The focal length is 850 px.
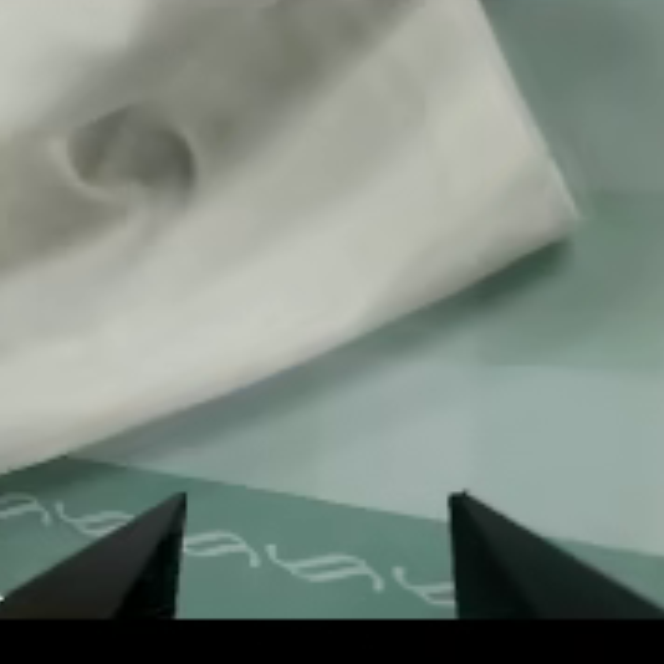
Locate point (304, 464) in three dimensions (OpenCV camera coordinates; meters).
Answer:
(-0.007, 0.034, 0.217)

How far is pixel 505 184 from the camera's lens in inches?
7.35

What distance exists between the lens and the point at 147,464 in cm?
23.7

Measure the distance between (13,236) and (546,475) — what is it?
15.6 centimetres

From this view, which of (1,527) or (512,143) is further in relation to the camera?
(1,527)

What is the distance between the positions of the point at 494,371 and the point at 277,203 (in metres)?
0.065

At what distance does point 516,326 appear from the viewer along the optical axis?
191mm

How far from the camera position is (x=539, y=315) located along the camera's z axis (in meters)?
0.188

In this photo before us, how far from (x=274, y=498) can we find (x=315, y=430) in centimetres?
2.4

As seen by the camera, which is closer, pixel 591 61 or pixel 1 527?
pixel 591 61

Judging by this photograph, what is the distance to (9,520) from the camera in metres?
0.260

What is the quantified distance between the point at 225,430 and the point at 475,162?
0.094m

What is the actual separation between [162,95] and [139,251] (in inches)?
1.58

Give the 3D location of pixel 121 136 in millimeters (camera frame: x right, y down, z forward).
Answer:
(-54, -50, 220)

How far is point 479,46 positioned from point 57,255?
0.124m

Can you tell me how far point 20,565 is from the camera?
262 mm

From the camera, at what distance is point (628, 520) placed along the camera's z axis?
7.41 inches

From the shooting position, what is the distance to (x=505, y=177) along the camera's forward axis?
0.612 feet

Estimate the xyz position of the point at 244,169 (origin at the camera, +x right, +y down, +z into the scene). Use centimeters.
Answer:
(-2.1, -4.0, 20.9)

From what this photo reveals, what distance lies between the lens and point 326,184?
0.662 feet
